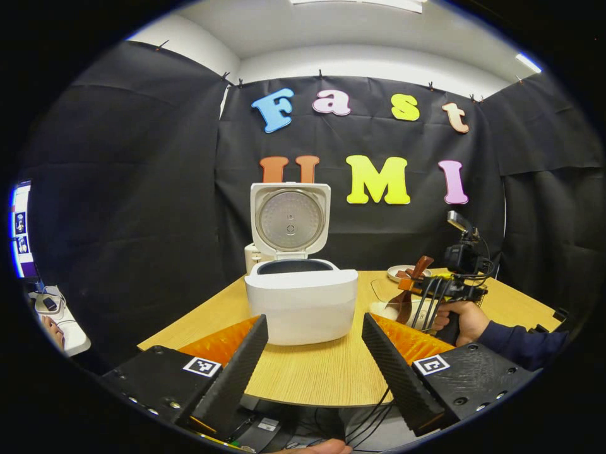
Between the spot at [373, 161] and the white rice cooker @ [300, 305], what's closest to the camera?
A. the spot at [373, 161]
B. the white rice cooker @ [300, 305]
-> B. the white rice cooker @ [300, 305]
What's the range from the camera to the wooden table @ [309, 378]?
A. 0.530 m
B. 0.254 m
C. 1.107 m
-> B. 0.254 m
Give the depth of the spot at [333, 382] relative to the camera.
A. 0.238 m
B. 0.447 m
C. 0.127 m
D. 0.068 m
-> A. 0.238 m
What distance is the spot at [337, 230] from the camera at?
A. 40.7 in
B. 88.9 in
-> A. 40.7 in
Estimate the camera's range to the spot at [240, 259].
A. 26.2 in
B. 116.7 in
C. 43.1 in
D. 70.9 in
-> C. 43.1 in
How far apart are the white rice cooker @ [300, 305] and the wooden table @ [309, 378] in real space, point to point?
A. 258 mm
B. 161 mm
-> B. 161 mm
